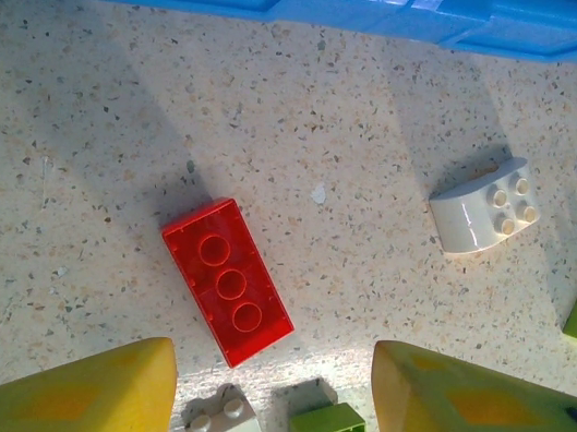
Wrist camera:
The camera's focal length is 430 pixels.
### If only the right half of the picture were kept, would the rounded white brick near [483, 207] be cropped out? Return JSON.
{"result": "no"}

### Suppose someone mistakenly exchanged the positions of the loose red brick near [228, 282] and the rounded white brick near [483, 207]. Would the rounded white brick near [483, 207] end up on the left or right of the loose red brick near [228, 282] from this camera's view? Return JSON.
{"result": "left"}

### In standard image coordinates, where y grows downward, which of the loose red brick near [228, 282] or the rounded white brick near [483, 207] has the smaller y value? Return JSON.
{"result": "the rounded white brick"}

